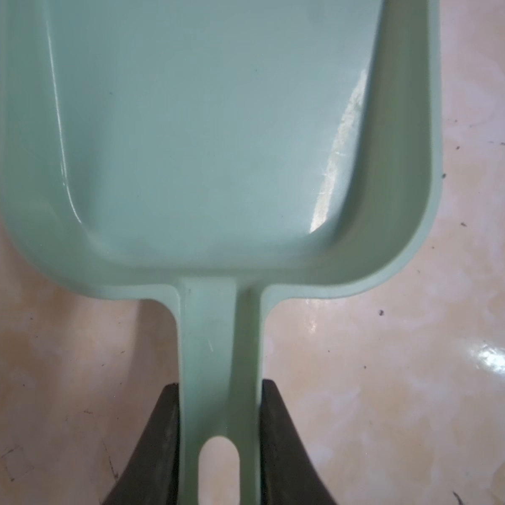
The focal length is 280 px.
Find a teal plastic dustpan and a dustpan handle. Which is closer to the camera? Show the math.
Teal plastic dustpan: at (216, 141), depth ≈ 10.8 cm
Dustpan handle: at (233, 405), depth ≈ 7.8 cm
Compare the depths: 7.8 < 10.8
Closer: dustpan handle
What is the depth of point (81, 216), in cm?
10.8
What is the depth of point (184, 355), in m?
0.079
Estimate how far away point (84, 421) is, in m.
0.124
